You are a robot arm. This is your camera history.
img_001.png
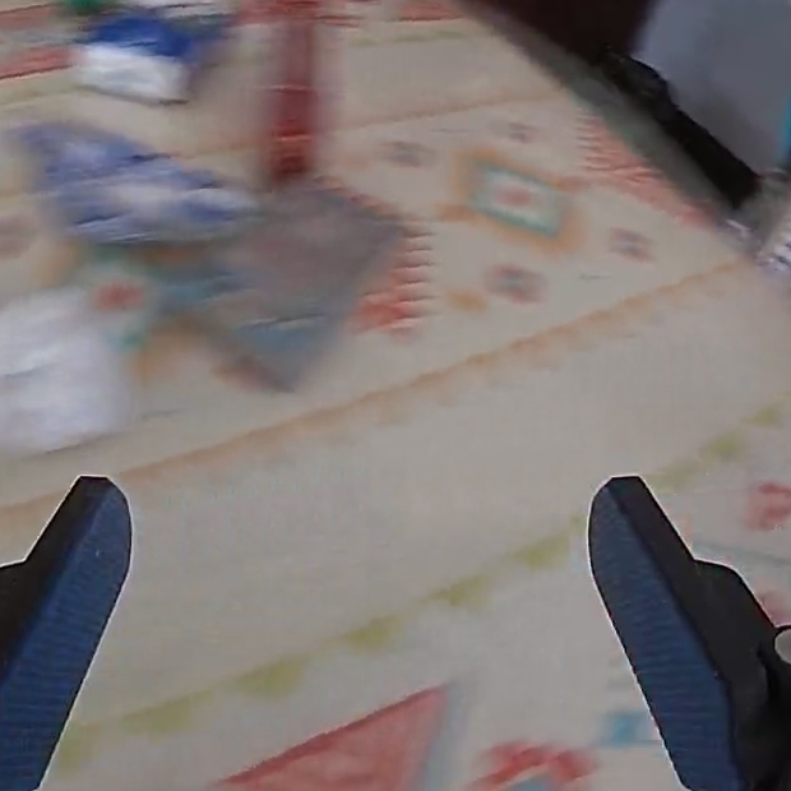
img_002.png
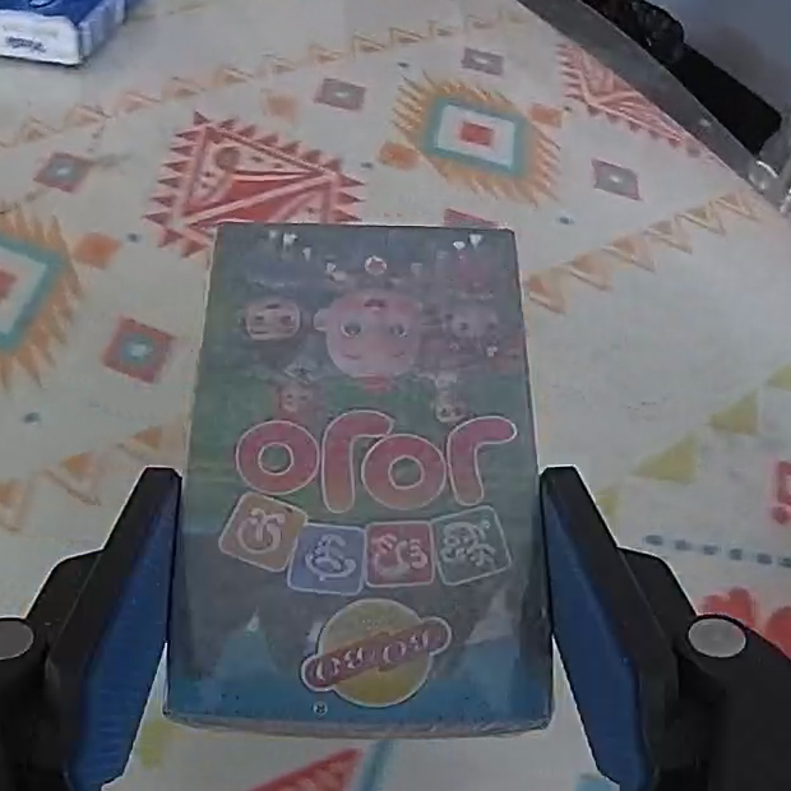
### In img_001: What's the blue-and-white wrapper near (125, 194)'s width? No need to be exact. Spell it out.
thirty-eight millimetres

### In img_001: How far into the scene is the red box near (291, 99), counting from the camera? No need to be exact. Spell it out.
two hundred ninety-three millimetres

